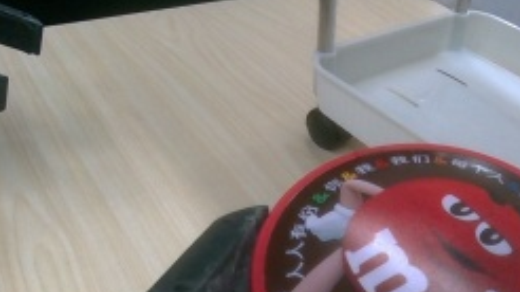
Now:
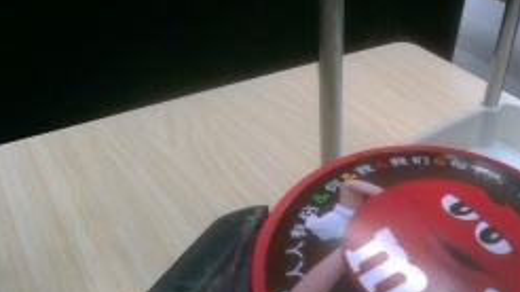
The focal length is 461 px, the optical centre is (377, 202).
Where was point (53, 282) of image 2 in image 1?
[80, 133]
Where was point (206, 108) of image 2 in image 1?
[205, 16]
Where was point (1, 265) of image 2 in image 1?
[31, 118]
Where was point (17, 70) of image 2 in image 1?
out of view
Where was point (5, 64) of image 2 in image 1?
out of view
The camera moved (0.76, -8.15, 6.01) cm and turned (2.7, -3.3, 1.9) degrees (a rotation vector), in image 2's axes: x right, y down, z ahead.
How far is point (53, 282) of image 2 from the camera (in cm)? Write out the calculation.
Match in image 1: (80, 133)
Lens distortion: small
Without the rotation = (80, 133) rotated by (-2.7, 3.3, -1.9) degrees = (116, 166)
Shift in y = 166 - 282 = -116 px
Pixels from centre = 166 - 202 = -36 px
Depth = (focal length × move down - pixels from centre × move ahead) / shift = (461 × (-8.15) - (-36) × 6.01) / (-116) = (-3757.15 - (-216.36)) / (-116) = -3540.79 / (-116) = 30.5 cm
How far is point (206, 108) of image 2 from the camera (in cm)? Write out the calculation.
Match in image 1: (205, 16)
Lens distortion: small
Without the rotation = (205, 16) rotated by (-2.7, 3.3, -1.9) degrees = (232, 49)
Shift in y = 49 - 108 = -59 px
Pixels from centre = 49 - 202 = -153 px
Depth = (focal length × move down - pixels from centre × move ahead) / shift = (461 × (-8.15) - (-153) × 6.01) / (-59) = (-3757.15 - (-919.53)) / (-59) = -2837.62 / (-59) = 48.1 cm
